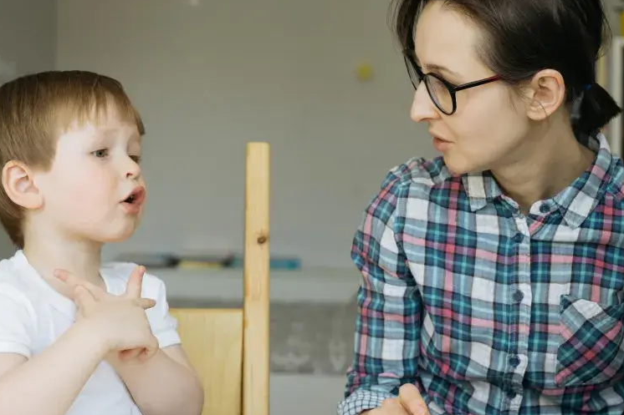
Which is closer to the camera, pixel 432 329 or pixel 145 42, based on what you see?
pixel 432 329

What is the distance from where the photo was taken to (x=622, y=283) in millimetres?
1022

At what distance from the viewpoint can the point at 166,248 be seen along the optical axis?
4.19 m

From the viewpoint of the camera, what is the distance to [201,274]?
12.0 ft

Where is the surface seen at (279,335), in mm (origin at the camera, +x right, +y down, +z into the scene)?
(-125, 498, 3414)

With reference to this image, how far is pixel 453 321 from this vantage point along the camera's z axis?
3.50 ft

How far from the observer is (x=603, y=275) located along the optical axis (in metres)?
1.03

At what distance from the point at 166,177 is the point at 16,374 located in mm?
3465

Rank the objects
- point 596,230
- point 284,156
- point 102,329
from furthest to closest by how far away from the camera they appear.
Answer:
point 284,156
point 596,230
point 102,329

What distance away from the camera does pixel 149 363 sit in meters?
0.87

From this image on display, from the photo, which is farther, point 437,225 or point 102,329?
point 437,225

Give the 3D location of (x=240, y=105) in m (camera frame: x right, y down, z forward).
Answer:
(-0.34, -0.48, 4.16)

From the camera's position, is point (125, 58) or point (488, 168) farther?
point (125, 58)

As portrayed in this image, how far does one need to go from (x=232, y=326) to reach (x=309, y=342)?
2435 mm

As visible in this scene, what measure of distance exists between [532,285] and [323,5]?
326cm

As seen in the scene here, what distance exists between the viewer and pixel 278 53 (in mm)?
4141

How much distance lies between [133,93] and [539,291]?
11.1 feet

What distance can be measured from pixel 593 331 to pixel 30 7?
123 inches

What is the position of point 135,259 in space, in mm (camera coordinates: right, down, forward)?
(-798, 234, 3970)

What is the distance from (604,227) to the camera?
3.36 feet

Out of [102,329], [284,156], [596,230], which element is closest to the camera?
[102,329]

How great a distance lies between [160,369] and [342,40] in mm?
3423

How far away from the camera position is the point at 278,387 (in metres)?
3.21
